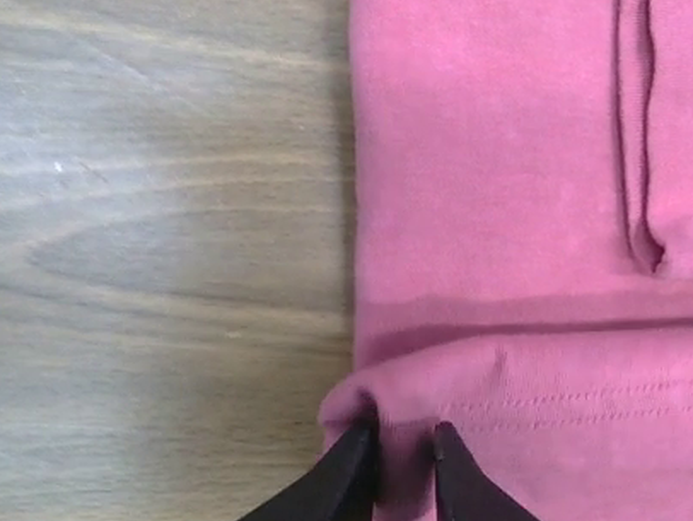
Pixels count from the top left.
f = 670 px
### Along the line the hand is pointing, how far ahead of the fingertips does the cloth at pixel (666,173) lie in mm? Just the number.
57

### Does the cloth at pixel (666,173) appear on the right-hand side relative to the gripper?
Yes

